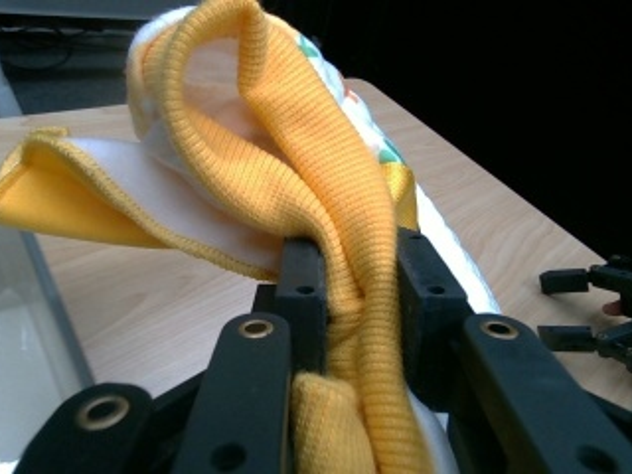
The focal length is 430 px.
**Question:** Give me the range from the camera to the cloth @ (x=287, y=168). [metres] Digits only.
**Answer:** 0.098

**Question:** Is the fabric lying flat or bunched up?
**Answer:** Bunched up

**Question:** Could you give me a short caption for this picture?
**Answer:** A black robotic gripper holds a yellow and white piece of fabric above a light wooden table.

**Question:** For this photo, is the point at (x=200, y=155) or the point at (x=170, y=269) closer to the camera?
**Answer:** point at (x=200, y=155)

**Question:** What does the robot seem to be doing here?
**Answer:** It seems to be picking up or handling a piece of fabric over a table.

